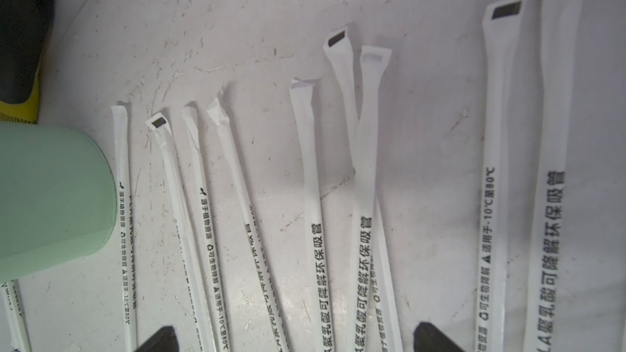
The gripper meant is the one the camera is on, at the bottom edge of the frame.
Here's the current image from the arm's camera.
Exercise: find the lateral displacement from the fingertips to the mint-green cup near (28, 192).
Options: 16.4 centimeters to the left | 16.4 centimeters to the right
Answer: 16.4 centimeters to the left
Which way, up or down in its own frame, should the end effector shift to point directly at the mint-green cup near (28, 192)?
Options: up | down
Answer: up
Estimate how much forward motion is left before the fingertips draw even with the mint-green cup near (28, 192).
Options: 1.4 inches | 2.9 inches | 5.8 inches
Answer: 2.9 inches
